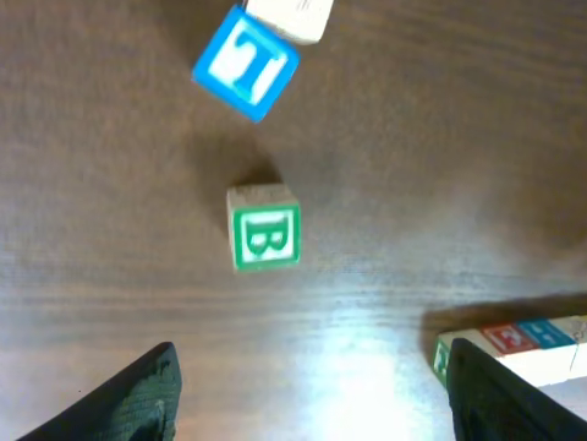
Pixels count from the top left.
How far is the blue-faced block located at (245, 66) from the end effector fingertips?
Answer: 110 mm
